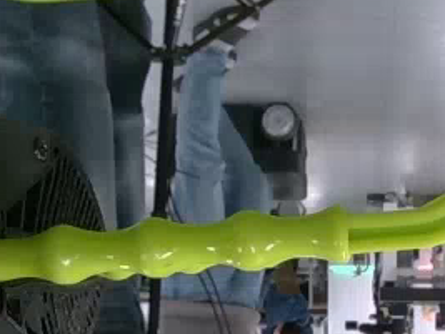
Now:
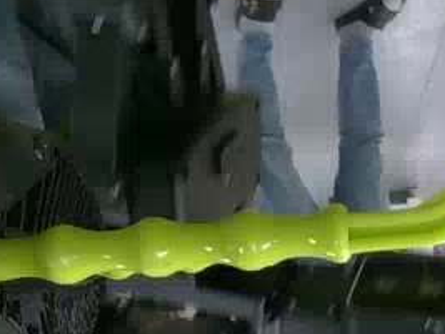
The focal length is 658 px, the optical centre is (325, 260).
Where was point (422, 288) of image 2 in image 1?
moved
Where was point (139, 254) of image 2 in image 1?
moved
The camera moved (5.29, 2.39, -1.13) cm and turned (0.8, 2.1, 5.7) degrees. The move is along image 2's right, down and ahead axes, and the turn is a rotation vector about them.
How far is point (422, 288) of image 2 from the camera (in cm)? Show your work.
Same point in image 1: it moved, so can't triangulate
Estimated depth ≈ 25.4 cm
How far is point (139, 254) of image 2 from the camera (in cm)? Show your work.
Same point in image 1: it moved, so can't triangulate
Estimated depth ≈ 14.6 cm
